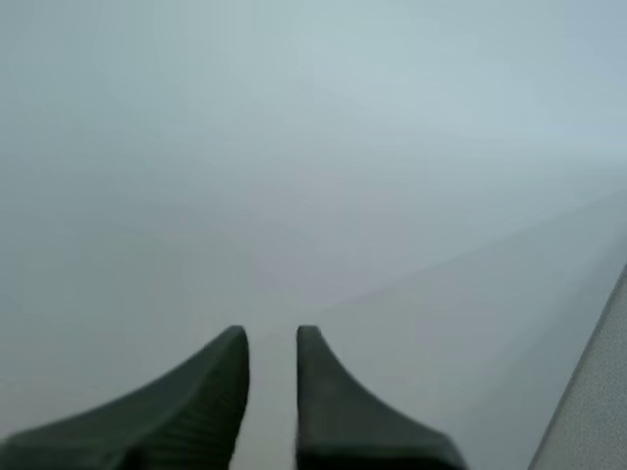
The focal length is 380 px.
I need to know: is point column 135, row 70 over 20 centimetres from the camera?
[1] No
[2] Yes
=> [2] Yes
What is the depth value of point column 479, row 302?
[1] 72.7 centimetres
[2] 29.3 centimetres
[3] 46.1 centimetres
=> [3] 46.1 centimetres
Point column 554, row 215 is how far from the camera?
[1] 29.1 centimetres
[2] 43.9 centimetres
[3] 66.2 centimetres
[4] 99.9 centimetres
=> [2] 43.9 centimetres
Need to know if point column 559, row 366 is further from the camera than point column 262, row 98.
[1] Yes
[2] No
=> [1] Yes
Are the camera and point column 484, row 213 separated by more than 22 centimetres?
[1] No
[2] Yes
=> [2] Yes
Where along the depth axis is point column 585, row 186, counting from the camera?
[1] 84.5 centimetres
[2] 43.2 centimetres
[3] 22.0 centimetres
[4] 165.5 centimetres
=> [2] 43.2 centimetres
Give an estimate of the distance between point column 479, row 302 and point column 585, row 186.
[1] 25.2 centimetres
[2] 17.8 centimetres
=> [2] 17.8 centimetres
